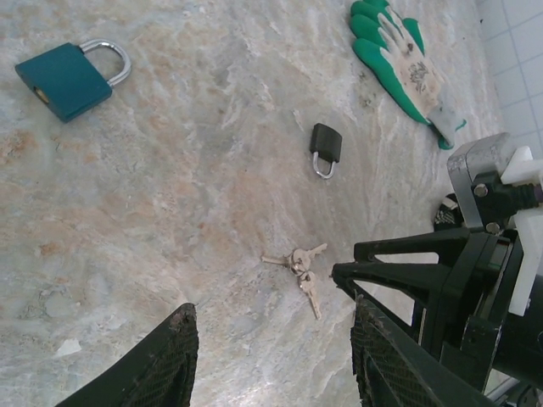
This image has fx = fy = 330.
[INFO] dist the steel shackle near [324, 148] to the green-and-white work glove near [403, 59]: 19.2 centimeters
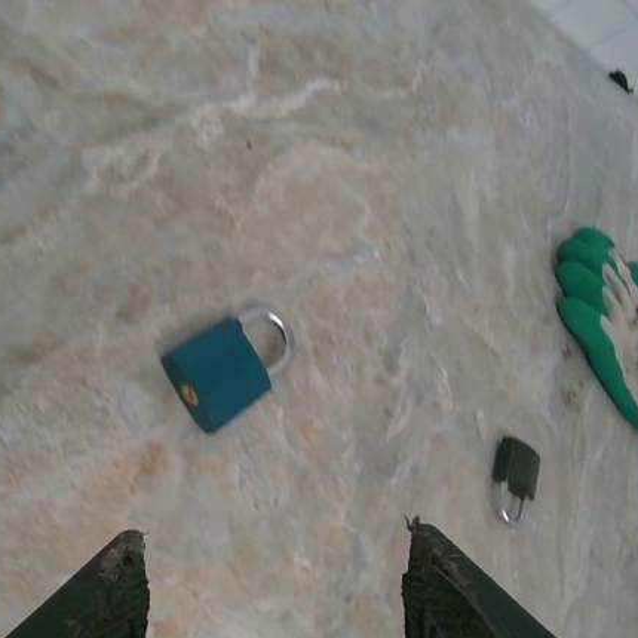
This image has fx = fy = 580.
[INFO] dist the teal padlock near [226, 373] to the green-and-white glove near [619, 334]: 34.4 centimeters
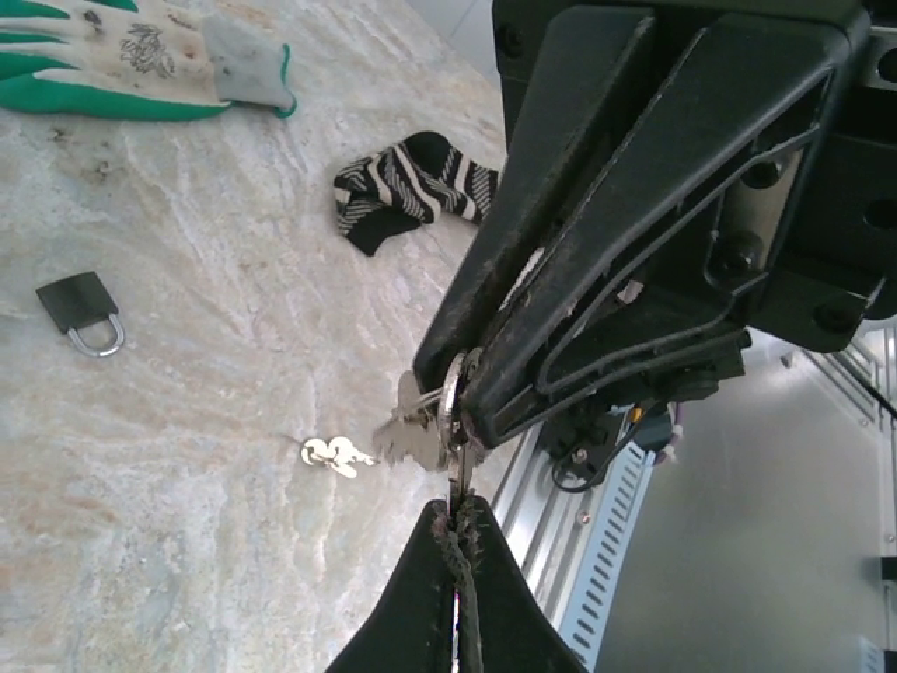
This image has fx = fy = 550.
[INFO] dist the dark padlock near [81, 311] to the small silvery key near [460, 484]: 31.0 centimeters
